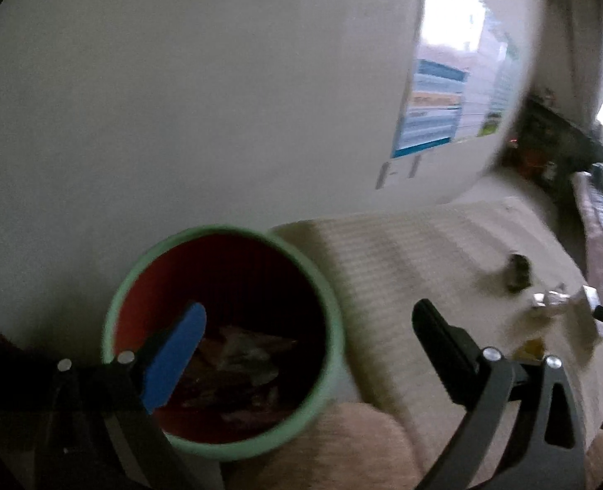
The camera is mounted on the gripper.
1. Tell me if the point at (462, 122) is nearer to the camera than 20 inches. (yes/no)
No.
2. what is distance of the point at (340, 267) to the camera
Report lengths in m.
0.300
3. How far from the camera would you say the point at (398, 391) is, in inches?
7.9
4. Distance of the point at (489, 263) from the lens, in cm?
31.6
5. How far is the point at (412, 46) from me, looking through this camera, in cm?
39.3
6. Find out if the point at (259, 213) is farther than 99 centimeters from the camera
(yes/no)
No.
